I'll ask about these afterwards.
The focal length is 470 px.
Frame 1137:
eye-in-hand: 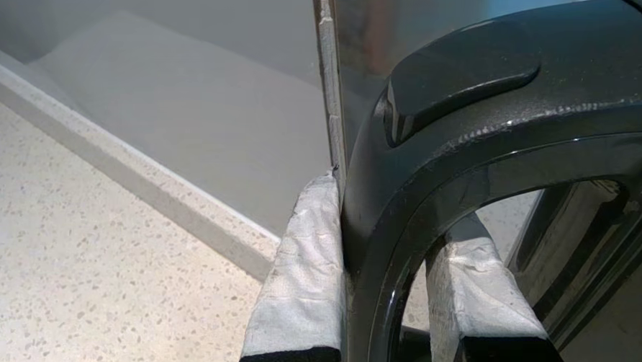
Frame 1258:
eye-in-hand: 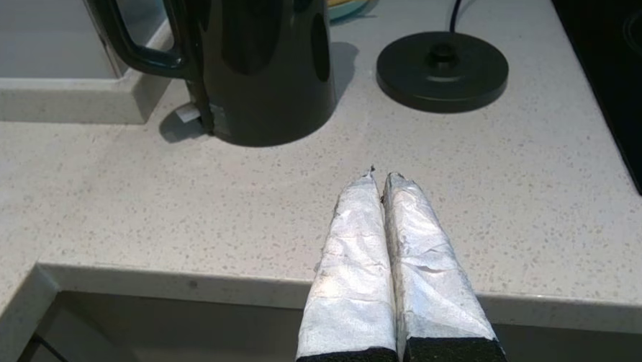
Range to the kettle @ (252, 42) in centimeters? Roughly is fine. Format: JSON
{"answer_cm": 36}
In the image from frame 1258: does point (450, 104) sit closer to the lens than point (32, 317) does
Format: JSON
{"answer": false}
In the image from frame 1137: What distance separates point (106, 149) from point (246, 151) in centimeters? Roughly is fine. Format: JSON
{"answer_cm": 18}
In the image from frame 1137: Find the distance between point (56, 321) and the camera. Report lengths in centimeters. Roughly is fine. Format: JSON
{"answer_cm": 31}
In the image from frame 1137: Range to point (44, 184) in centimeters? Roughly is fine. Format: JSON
{"answer_cm": 40}
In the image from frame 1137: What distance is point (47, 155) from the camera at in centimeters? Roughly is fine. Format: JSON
{"answer_cm": 43}
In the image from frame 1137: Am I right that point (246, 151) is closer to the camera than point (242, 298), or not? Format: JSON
{"answer": true}
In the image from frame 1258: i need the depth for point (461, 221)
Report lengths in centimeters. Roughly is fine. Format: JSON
{"answer_cm": 36}
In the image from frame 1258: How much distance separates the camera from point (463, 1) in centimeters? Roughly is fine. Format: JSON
{"answer_cm": 66}
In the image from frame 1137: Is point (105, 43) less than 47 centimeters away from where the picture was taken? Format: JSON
{"answer": true}
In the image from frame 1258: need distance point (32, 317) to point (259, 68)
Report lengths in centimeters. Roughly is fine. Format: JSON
{"answer_cm": 27}
